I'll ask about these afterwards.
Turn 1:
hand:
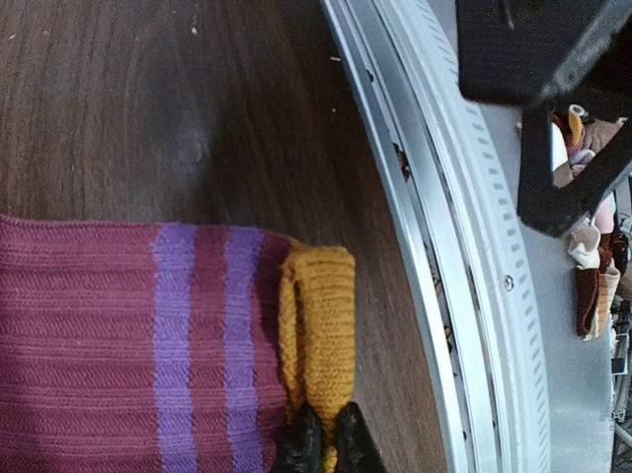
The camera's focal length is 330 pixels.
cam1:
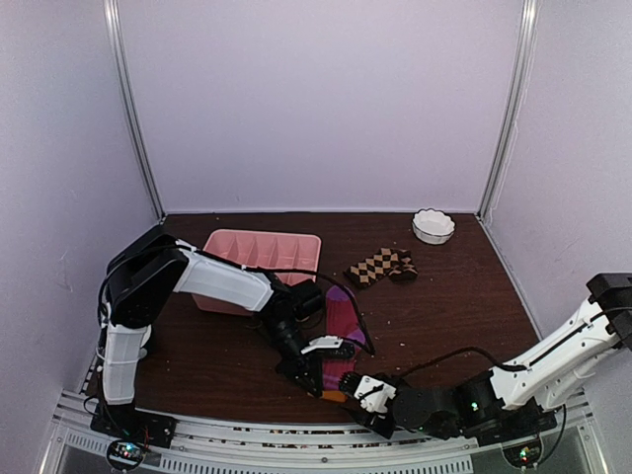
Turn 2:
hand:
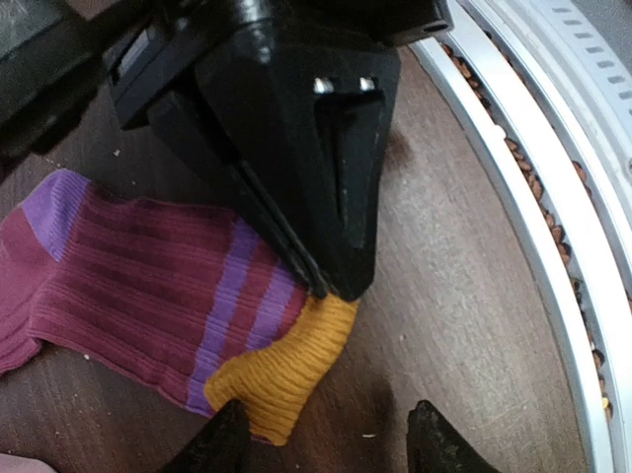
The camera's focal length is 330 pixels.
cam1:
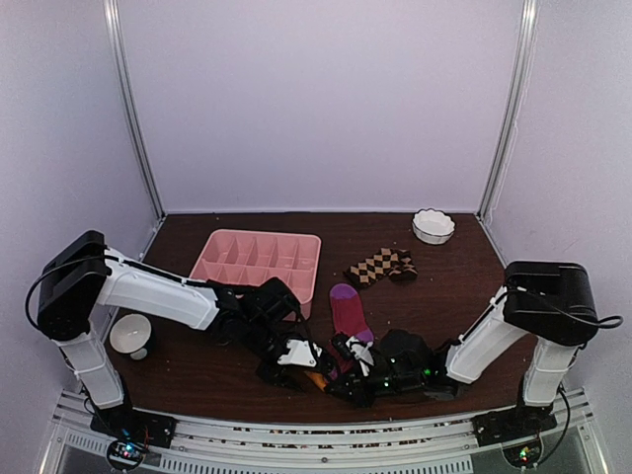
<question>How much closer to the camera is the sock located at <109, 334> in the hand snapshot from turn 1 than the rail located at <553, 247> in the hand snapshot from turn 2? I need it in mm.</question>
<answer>46 mm</answer>
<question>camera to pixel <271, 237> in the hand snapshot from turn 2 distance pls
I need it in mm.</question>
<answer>approx. 92 mm</answer>
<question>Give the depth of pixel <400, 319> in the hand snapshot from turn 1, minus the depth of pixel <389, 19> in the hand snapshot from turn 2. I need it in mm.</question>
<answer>55 mm</answer>
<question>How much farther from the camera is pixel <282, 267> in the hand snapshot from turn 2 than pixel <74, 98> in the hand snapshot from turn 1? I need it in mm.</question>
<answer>44 mm</answer>
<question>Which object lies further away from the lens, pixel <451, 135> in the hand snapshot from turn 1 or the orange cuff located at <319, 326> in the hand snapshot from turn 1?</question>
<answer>pixel <451, 135> in the hand snapshot from turn 1</answer>
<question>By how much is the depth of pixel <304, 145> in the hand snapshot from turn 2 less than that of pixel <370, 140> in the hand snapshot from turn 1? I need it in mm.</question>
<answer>74 mm</answer>
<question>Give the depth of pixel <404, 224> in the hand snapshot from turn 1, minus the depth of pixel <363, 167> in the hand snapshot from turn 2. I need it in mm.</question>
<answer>45 mm</answer>
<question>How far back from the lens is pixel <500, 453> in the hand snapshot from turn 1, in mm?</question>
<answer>approx. 157 mm</answer>
